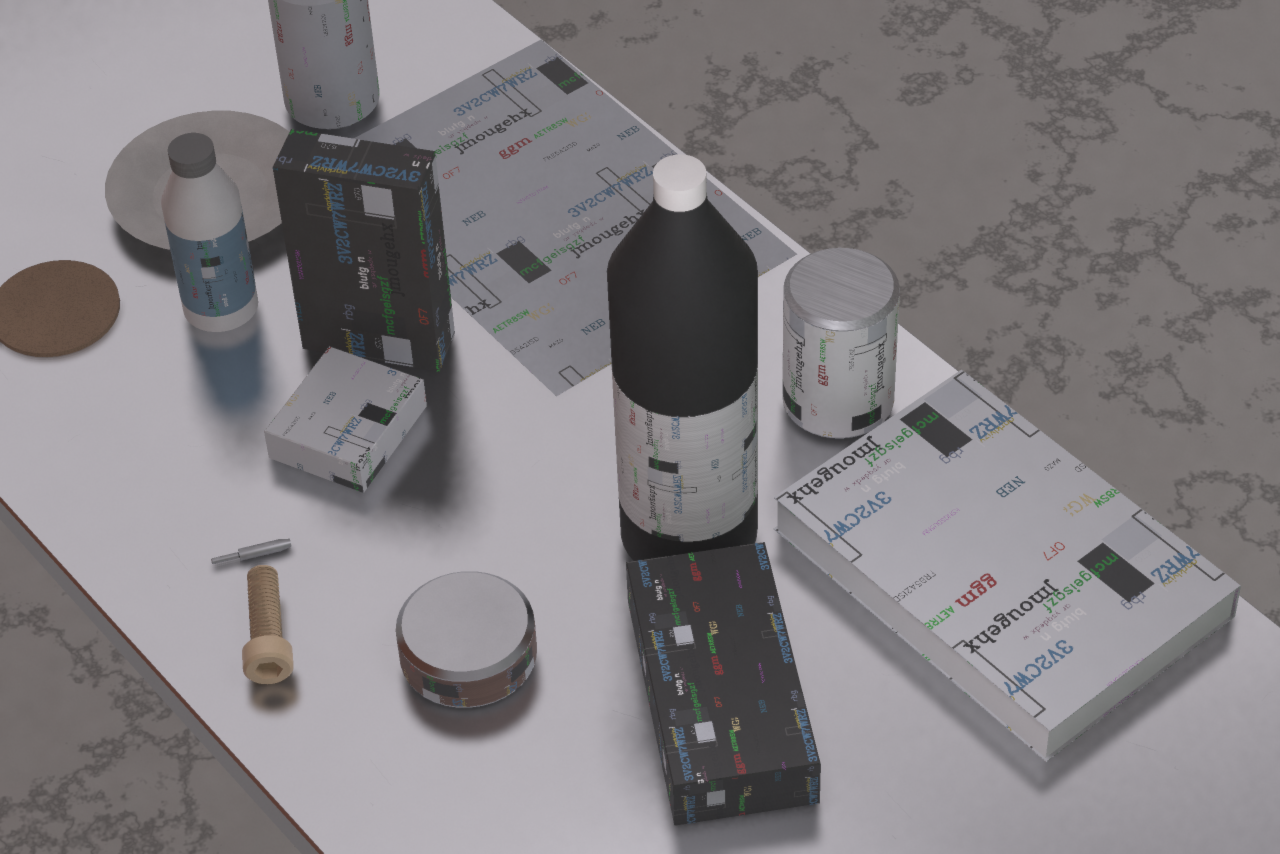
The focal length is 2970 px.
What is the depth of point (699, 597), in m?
1.808
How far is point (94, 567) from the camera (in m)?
1.890
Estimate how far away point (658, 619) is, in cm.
179.7
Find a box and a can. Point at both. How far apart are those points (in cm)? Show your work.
Box: at (366, 248), depth ≈ 192.2 cm
Can: at (840, 342), depth ≈ 187.2 cm
Offset across the image ≈ 31.0 cm
Depth offset = 192.2 - 187.2 = 5.0 cm
Straight-line distance = sqrt(offset across the image^2 + depth offset^2) = sqrt(31.0^2 + 5.0^2) = 31.4 cm
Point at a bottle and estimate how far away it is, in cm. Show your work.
Pixel: (207, 238)
Edge pixels: (168, 239), (244, 224)
Apparent size = sqrt((244 - 168)^2 + (239 - 224)^2) = 77 px
True size ≈ 5.1 cm
Depth = focal length * true size / apparent size = 2970 * 5.1 / 77 = 196.7 cm
